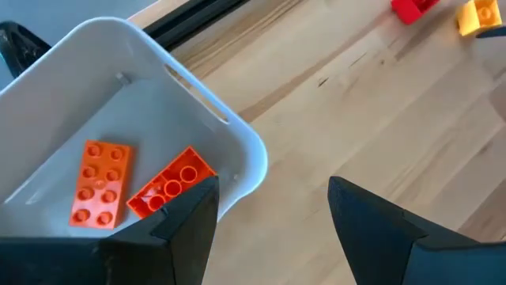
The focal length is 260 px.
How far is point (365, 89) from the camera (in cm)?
26.6
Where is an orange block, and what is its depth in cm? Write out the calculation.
Pixel: (106, 163)
Endpoints: (94, 227), (110, 143)
Span in the image = √((110 − 94)² + (227 − 143)²) = 86 px
Physical span ≈ 6.4 cm
Depth = focal length × physical span ÷ span in the image = 260 × 6.4 ÷ 86 = 19.3 cm
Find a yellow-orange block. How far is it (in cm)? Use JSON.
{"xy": [478, 15], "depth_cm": 27.5}
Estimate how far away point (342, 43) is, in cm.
26.5
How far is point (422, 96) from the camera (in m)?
0.278
